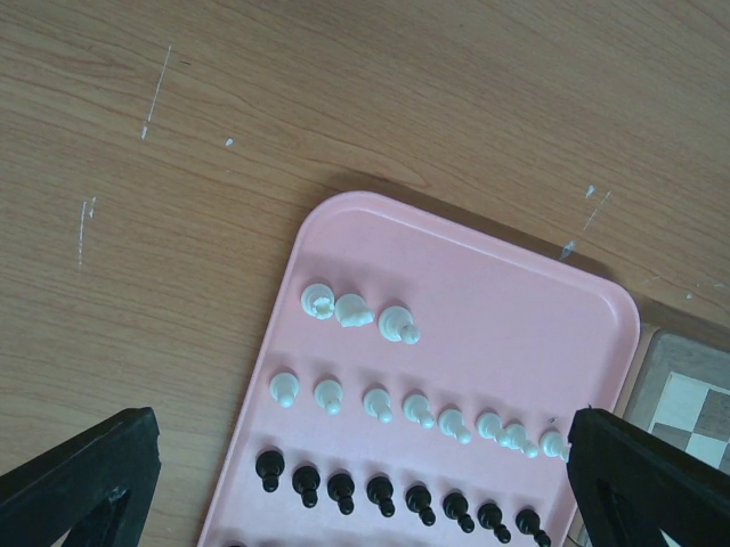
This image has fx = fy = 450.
Q: How far away from the viewer does the spot at [208, 199] sit (millimetres)? No need to be exact.
A: roughly 227 mm
Q: Depth to the spot at [540, 351], please. (in millimetres) No need to be exact.
A: roughly 275 mm
Q: What's the distance to the spot at [511, 303] from the camera position (millimetres)? No need to be exact.
A: roughly 267 mm
